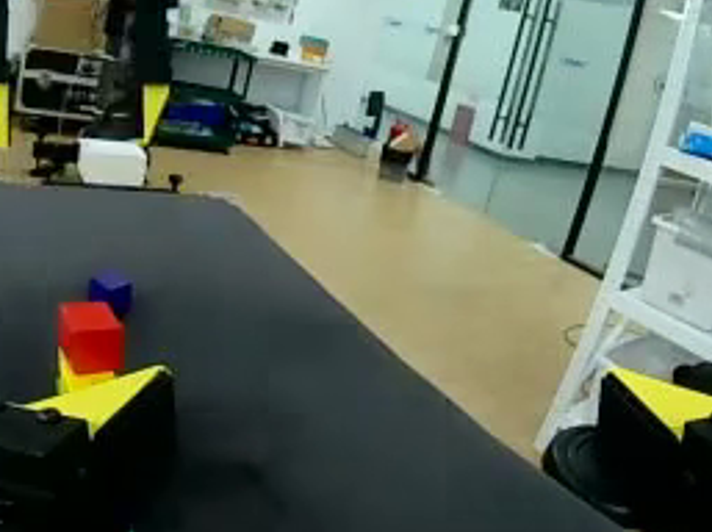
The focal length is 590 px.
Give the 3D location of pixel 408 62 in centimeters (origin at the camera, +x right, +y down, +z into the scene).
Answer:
(40.6, -160.4, 441.8)

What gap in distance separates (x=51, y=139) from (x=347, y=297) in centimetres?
211.2

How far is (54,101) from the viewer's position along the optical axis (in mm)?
3375

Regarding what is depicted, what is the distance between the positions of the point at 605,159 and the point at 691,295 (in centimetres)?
212.8

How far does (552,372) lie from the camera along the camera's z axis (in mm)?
2197

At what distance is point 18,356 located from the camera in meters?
0.422

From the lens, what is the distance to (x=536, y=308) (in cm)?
275.4

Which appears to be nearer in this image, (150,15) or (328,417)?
(150,15)

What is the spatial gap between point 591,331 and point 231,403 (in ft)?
4.373

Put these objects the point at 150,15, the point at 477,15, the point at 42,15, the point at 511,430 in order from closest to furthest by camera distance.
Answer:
the point at 150,15
the point at 511,430
the point at 42,15
the point at 477,15

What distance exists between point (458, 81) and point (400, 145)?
636mm

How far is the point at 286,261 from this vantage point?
2.444 ft

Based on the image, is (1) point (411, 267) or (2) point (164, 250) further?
(1) point (411, 267)

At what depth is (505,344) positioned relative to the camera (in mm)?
2357

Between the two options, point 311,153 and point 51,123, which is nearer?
point 51,123

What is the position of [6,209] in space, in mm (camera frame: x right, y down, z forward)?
(-445, -54, 649)

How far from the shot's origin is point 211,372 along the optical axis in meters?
0.490

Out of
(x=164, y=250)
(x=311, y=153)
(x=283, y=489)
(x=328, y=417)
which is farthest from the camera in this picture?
(x=311, y=153)

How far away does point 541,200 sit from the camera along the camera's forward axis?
3621 millimetres

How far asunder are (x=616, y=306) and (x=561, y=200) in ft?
7.118

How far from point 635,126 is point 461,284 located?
1.414m

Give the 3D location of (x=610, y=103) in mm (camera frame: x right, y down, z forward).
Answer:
(1496, -924, 3115)

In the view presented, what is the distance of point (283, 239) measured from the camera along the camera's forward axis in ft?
9.370
